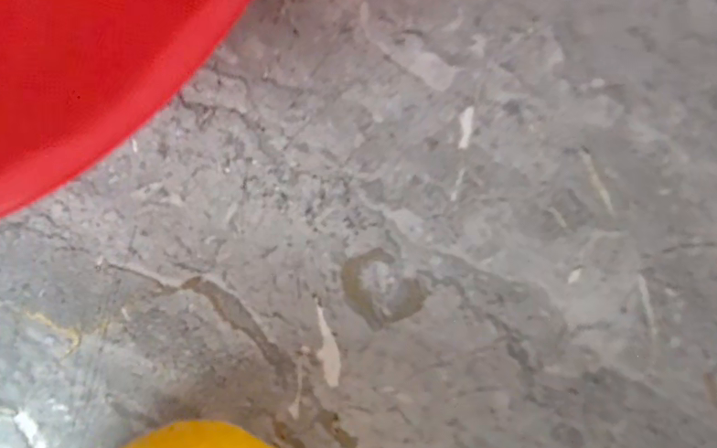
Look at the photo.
Point x=375, y=101: less than 66mm from camera? Return JSON. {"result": false}
Please compute the straight-line distance between point x=301, y=269 and point x=312, y=323. Report lengths in millimeters. Return JSON. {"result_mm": 9}
Tell me the distance from the camera to point x=301, y=269. Report lengths in millimeters. Return JSON. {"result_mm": 108}
Estimate the camera's range to point x=591, y=346. Report lengths in millimeters. Return JSON. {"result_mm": 118}
How far does the camera sit from point x=312, y=323, in millimeters? Return JSON. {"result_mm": 109}
Depth to point x=464, y=422, please. Report lengths in millimeters. Return JSON. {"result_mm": 113}
